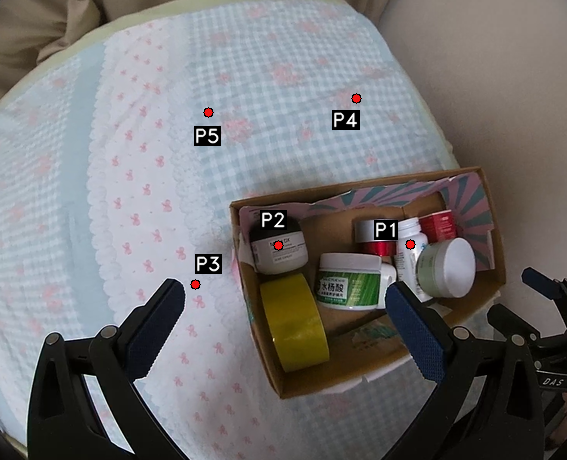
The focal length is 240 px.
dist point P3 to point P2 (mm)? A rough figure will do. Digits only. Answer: 113
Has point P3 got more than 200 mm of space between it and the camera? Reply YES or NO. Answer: YES
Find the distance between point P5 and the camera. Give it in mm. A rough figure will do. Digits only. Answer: 283
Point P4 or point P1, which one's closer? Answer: point P1
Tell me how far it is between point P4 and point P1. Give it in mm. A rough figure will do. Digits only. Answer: 235
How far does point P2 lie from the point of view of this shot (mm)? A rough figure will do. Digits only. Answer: 229
